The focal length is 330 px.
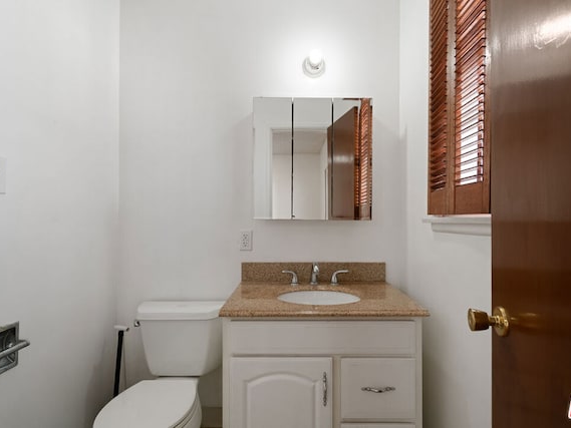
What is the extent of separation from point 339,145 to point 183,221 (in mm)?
978

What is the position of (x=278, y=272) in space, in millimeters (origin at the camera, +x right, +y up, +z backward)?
(-38, -332, -1905)

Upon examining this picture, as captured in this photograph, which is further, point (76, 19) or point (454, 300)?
point (76, 19)

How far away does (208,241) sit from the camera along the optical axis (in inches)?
75.6

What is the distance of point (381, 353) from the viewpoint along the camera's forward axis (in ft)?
4.33

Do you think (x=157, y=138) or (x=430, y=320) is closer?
(x=430, y=320)

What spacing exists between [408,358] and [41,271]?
1.49m

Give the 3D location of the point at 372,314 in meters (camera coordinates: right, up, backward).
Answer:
(0.35, -0.40, -1.31)

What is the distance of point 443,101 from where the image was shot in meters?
1.27

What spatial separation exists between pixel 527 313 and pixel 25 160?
1.58m

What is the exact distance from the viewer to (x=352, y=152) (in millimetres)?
1833

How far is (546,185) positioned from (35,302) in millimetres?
1619

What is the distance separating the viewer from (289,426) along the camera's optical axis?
1.31m

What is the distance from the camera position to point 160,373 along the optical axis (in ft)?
5.59

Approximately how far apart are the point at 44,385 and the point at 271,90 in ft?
5.67

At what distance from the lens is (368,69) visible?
1900 mm

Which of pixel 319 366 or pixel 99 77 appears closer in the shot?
pixel 319 366

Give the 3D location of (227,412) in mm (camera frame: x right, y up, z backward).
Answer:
(-227, -778, -1314)

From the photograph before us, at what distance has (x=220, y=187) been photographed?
1.92 meters

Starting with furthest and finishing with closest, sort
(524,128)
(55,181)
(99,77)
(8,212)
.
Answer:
1. (99,77)
2. (55,181)
3. (8,212)
4. (524,128)

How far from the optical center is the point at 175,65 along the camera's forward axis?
6.29ft

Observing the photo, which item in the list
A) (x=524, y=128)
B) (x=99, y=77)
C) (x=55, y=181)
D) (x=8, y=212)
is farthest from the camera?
(x=99, y=77)

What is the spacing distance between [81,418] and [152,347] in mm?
422
